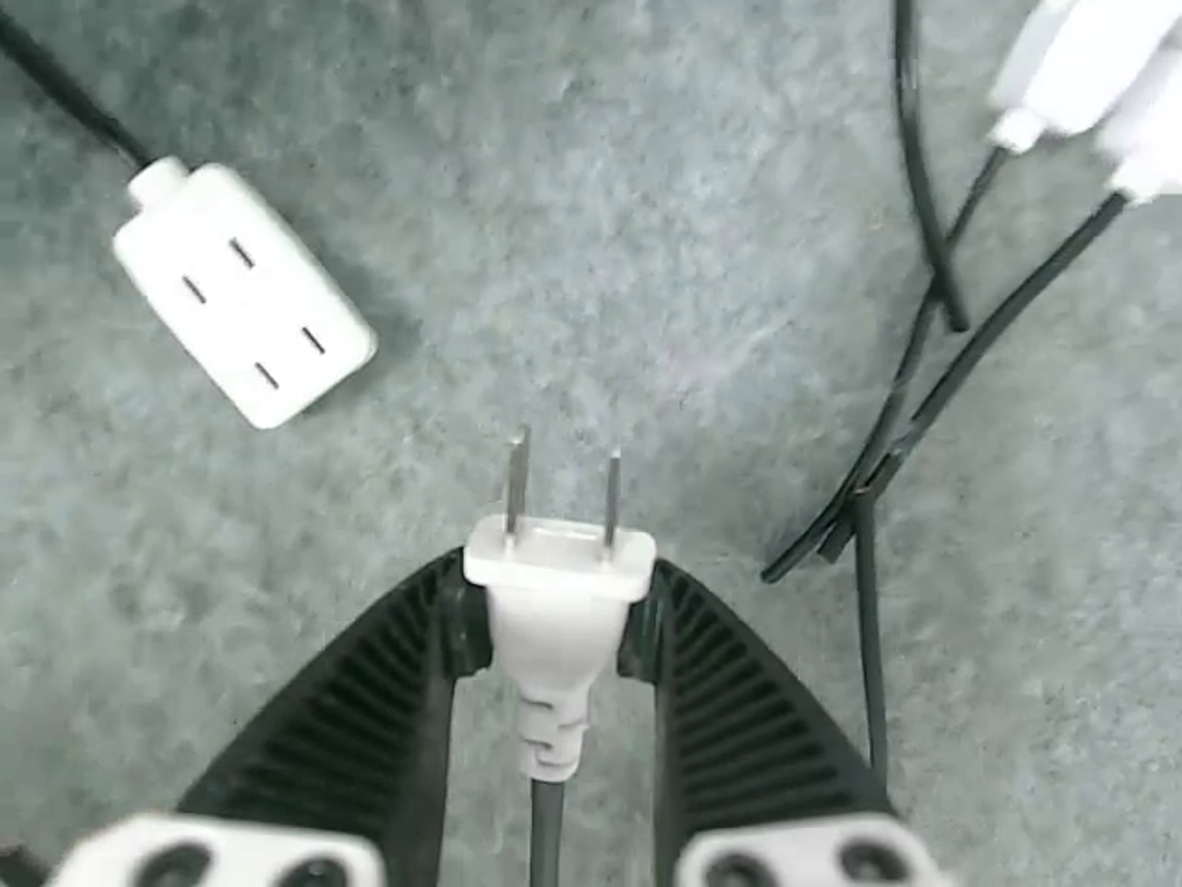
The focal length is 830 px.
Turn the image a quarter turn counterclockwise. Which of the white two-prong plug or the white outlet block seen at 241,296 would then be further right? the white two-prong plug
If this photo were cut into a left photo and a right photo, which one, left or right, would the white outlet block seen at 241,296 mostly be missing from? right
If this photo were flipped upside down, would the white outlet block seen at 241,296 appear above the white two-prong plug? no
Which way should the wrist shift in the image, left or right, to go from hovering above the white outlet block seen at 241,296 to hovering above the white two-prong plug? right
